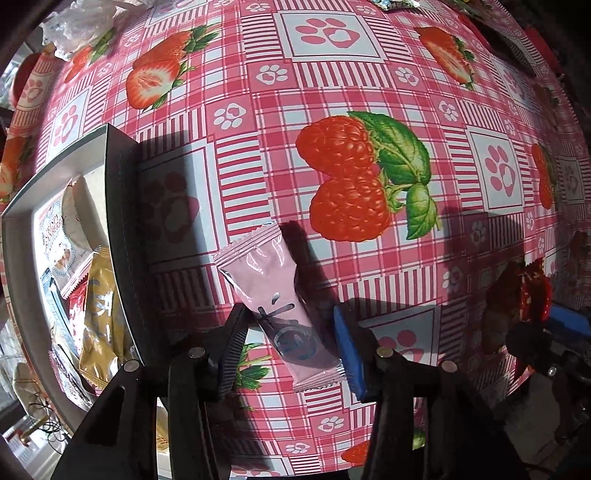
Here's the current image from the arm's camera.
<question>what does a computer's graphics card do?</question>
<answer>it handles the work of drawing images and video for the screen.</answer>
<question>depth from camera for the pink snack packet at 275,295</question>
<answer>I'd estimate 0.106 metres.</answer>
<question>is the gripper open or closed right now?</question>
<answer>it's open, with a gap between its fingers.</answer>
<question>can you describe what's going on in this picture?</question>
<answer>a black gripper is reaching toward a small wrapped packet on a table with a fruit-patterned checked tablecloth, next to an open box of other wrapped packets.</answer>
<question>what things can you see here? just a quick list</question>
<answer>wrapped packets, an open box, a patterned tablecloth, a black gripper</answer>
